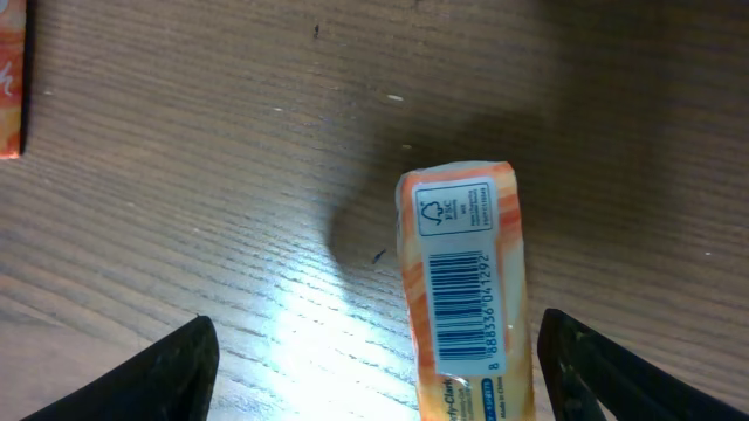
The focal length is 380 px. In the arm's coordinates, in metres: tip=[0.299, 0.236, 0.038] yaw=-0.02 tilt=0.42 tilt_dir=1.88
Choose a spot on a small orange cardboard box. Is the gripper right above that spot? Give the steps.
Small orange cardboard box: at (464, 292)
Where the gripper would land: (389, 297)
Offset right in the picture ≈ 0.022 m
Offset up in the picture ≈ 0.016 m
Picture right, in the arm's axes = (cos(yaw), sin(yaw)) = (cos(-0.02), sin(-0.02)) = (1.000, -0.020)
Picture up, in the arm's axes = (-sin(yaw), cos(yaw)) = (0.020, 1.000)
Move = offset right · picture right + offset up · picture up = 0.022 · (1.000, -0.020) + 0.016 · (0.020, 1.000) = (0.022, 0.016) m
Goal = tip + move = (0.299, 0.236) + (0.022, 0.016) = (0.321, 0.252) m
Length of the move = √(0.022² + 0.016²) = 0.027 m
Lined up (within 0.02 m)? 0.027 ≥ 0.02, so no
